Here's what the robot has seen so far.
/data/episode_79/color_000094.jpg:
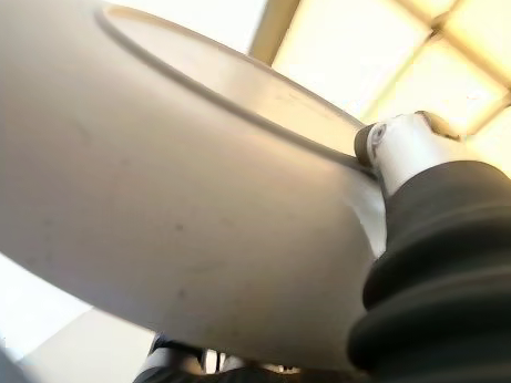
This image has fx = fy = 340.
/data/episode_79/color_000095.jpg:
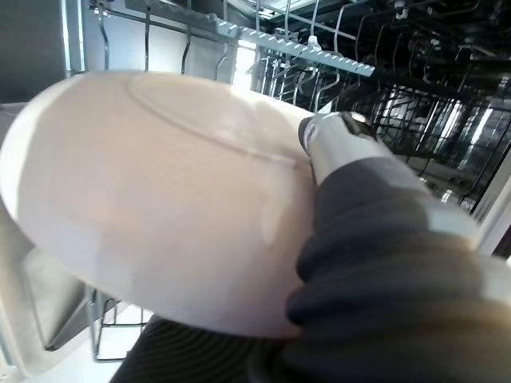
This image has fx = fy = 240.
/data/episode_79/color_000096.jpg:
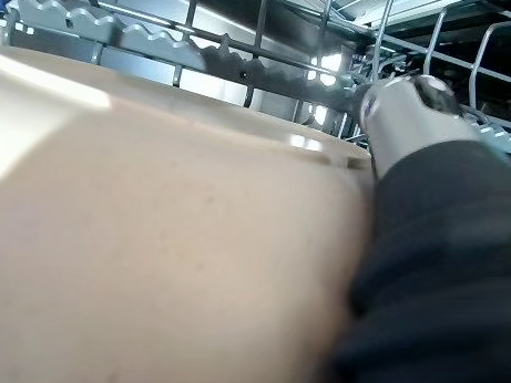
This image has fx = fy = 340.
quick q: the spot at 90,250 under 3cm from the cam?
no
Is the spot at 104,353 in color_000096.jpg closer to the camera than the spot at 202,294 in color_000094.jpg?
yes
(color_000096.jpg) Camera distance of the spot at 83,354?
roughly 5.6cm
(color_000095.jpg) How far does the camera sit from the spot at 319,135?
roughly 9.0cm
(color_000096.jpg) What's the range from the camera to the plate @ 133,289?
roughly 5.6cm
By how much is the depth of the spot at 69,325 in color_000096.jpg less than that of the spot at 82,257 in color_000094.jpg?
2.0cm
